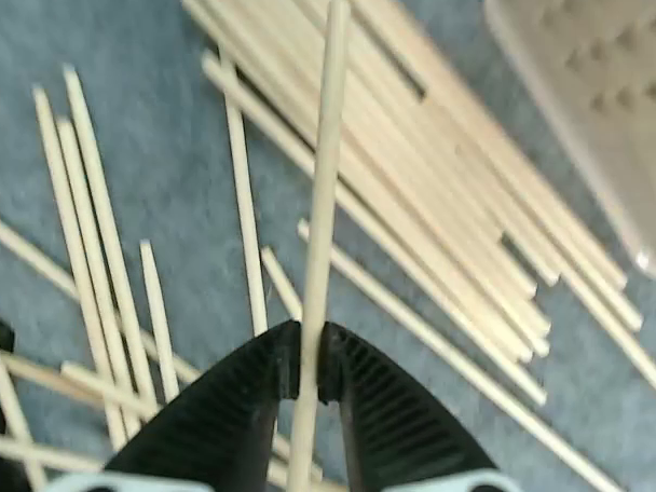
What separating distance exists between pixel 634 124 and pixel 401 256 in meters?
0.092

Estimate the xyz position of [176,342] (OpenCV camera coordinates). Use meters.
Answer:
(-0.064, 0.041, 0.210)

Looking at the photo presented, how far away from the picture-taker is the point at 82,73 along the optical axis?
192mm

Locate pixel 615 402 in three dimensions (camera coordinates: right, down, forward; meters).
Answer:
(0.124, 0.068, 0.208)

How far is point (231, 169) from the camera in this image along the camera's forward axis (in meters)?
0.196

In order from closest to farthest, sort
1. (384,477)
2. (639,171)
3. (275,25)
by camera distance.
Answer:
(384,477), (639,171), (275,25)

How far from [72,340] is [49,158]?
0.077 m

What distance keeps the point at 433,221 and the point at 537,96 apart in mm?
62

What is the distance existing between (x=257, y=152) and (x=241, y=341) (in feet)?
0.262

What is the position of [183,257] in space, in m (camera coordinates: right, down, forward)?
(-0.060, 0.005, 0.203)

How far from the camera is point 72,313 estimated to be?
8.25 inches

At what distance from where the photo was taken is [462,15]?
18.3 cm

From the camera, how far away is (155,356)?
20.6 cm

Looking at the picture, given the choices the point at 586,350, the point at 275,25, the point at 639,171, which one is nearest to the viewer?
the point at 639,171

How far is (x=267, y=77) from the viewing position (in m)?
0.188

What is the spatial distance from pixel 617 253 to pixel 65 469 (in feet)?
0.843

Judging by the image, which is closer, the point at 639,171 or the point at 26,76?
the point at 639,171

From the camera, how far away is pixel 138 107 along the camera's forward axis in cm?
19.3

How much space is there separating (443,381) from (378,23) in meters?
0.148

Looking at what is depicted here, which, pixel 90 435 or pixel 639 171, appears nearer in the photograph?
pixel 639 171

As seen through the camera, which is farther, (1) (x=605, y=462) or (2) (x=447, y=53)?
(1) (x=605, y=462)

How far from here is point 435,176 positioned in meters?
0.191

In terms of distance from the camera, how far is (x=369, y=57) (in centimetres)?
18.4
